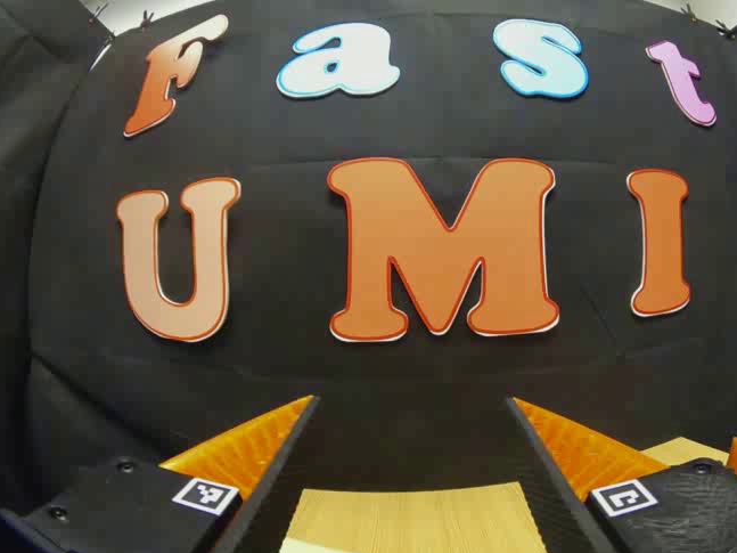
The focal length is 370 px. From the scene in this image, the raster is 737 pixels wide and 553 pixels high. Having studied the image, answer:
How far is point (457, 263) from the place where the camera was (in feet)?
1.895

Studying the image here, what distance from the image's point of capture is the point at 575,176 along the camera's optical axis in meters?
0.561

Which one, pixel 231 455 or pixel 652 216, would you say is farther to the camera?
pixel 652 216

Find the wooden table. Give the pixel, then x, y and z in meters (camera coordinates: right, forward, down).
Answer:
(427, 526), at (0.087, 0.516, 0.524)

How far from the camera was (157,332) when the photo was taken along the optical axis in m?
0.642

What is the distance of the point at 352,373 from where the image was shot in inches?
24.22

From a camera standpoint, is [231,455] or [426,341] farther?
[426,341]

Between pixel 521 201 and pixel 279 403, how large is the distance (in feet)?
1.960

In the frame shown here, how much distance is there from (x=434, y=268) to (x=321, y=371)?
0.281 meters

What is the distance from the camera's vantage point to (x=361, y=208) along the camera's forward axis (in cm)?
58.9

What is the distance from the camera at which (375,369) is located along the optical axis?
2.005 ft

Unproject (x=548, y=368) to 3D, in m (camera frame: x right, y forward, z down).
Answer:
(0.318, 0.583, 0.196)

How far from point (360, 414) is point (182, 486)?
0.595 metres

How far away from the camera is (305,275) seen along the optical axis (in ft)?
1.999

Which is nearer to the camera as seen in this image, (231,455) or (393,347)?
(231,455)

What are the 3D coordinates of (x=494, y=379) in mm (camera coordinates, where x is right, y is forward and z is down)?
(219, 597, 210)

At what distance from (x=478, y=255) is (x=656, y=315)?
0.391 m

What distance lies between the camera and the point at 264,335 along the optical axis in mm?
624

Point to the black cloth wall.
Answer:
(416,383)
